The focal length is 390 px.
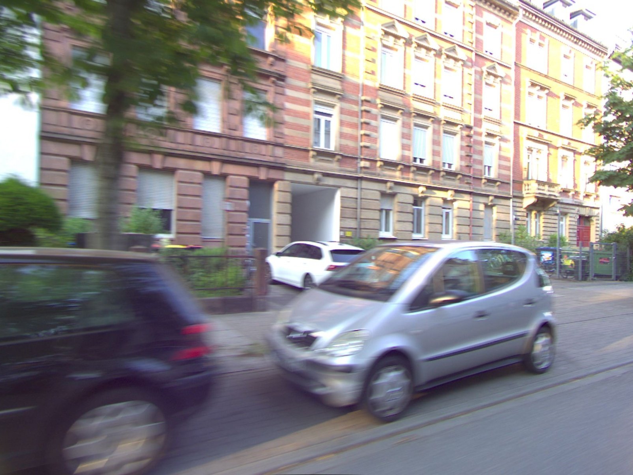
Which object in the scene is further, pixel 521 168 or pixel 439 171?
pixel 521 168

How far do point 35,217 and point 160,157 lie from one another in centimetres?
708

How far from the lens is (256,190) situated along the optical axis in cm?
1628

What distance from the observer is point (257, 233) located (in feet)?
53.5

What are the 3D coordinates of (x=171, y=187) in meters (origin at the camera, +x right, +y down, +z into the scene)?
(-5.32, -1.77, 14.34)

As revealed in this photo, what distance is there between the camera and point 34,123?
12004 mm

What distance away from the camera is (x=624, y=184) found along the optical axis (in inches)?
621

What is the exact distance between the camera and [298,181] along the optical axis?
16880 millimetres

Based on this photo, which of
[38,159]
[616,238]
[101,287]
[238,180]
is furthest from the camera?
[616,238]

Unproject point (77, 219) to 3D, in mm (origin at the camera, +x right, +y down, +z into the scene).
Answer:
(-7247, -519, 11880)

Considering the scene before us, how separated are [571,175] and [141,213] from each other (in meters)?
29.1

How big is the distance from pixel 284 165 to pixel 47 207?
9868 mm

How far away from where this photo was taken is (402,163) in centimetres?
1962

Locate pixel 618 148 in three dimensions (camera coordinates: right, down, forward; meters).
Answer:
(10.02, -2.82, 12.89)

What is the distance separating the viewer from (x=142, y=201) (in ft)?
45.5

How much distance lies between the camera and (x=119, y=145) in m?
4.50

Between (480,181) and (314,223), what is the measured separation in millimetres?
10444

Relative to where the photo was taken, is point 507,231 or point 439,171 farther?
point 507,231

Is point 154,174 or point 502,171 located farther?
point 502,171

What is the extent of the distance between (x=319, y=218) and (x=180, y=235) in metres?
7.34

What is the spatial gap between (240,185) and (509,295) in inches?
487

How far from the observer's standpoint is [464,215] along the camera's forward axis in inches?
867

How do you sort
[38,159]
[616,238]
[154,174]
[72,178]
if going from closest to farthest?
[38,159]
[72,178]
[154,174]
[616,238]
